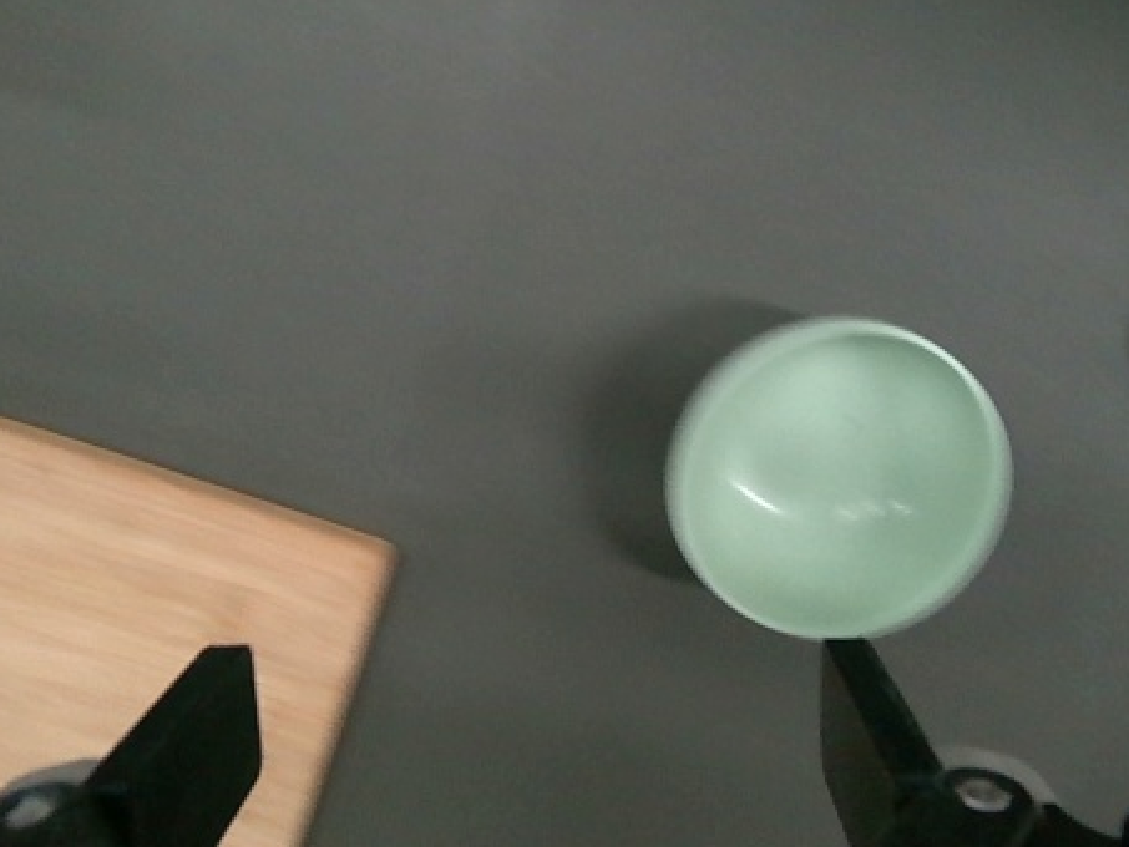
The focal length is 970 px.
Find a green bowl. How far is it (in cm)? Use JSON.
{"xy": [841, 452], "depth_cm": 43.5}
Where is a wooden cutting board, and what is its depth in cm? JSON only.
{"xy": [11, 589], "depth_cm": 42.8}
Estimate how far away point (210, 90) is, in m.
0.401
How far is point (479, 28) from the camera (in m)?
0.401
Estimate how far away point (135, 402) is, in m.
0.426
